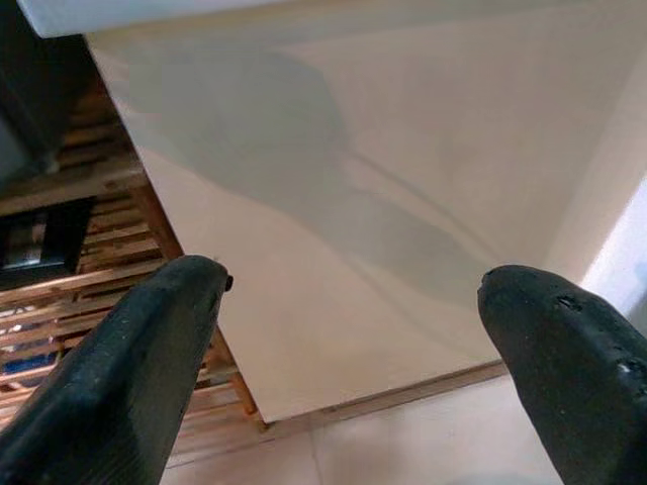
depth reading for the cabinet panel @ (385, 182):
36.4 cm
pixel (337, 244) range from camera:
40.6 cm
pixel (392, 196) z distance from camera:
37.7 cm
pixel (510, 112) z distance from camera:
34.1 cm
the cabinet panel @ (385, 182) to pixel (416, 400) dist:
59.7 cm
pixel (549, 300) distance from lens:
7.6 cm
